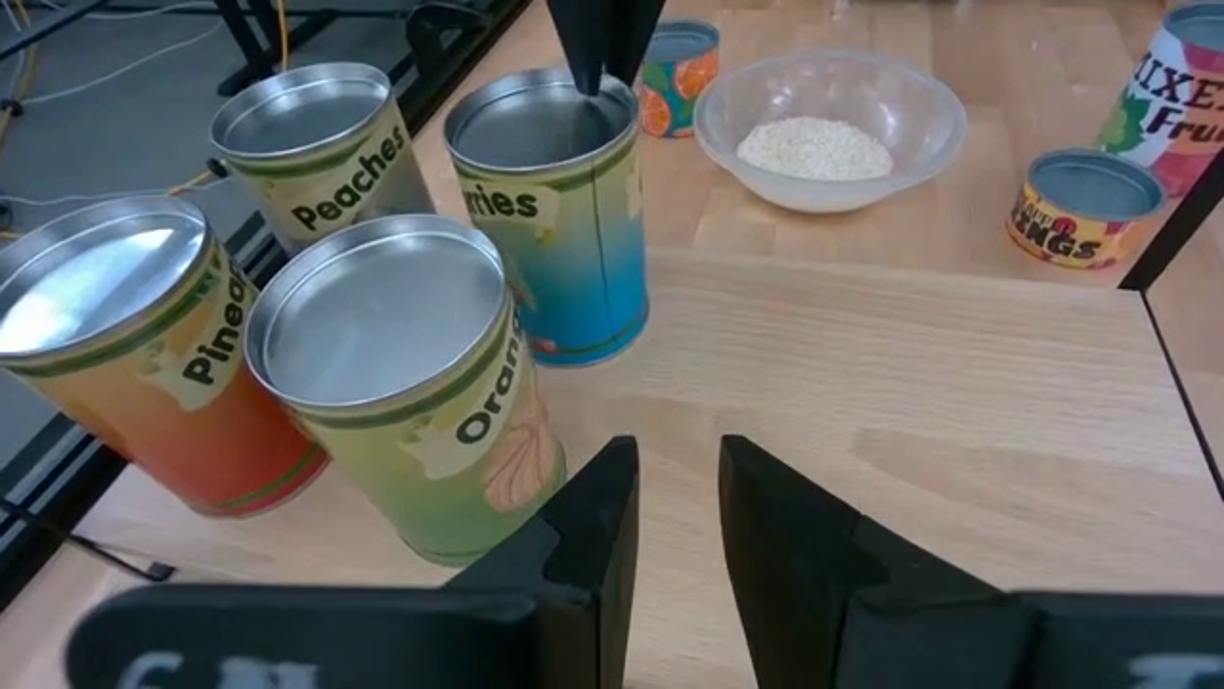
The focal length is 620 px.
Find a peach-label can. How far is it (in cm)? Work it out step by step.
Location: (316, 146)
Edges: (243, 180), (404, 126)
Apparent size = sqrt((404 - 243)**2 + (180 - 126)**2) = 170 px
Real size ~ 6.2 cm
Distance from the camera = focal length * real size / apparent size = 620 * 6.2 / 170 = 22.6 cm
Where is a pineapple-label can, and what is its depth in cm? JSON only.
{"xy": [119, 355], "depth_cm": 16.8}
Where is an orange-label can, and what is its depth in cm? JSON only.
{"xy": [414, 393], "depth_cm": 14.0}
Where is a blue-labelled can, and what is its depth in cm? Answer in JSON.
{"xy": [572, 240], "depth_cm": 21.1}
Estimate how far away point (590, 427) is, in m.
0.24
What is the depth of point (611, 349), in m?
0.26
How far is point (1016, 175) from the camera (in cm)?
39.4
